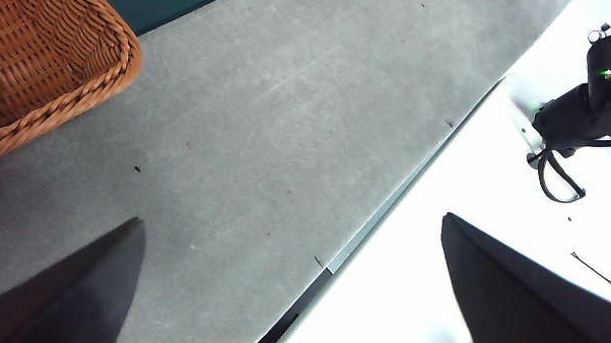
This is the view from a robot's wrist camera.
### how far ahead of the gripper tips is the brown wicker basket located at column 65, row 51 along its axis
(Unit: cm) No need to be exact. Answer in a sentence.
Moving straight along its axis, the tool tip reaches the level of the brown wicker basket located at column 65, row 51 after 24cm.

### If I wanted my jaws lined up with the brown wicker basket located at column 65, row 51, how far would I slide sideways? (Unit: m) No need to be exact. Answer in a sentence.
The TCP must translate sideways to align with the brown wicker basket located at column 65, row 51, by 0.18m to the left.

